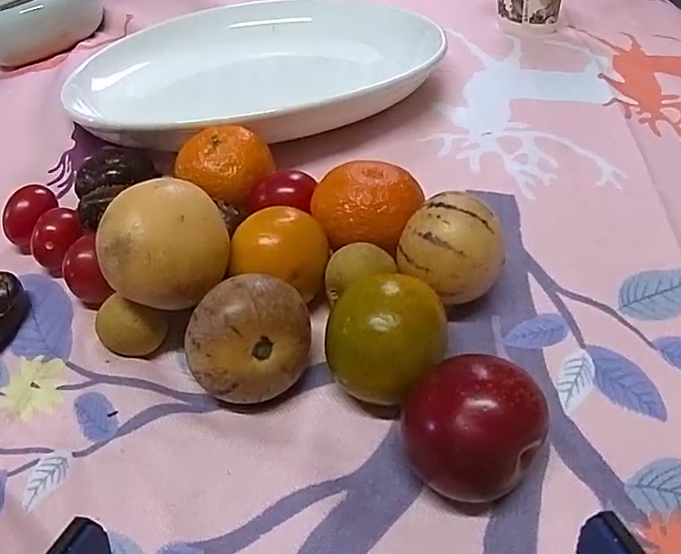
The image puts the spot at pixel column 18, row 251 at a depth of 25.8 centimeters.
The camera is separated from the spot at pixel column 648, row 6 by 51.9 centimeters.
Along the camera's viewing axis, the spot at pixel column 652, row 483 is 14.5 centimeters out.
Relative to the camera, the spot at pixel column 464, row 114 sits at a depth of 32.1 centimeters.
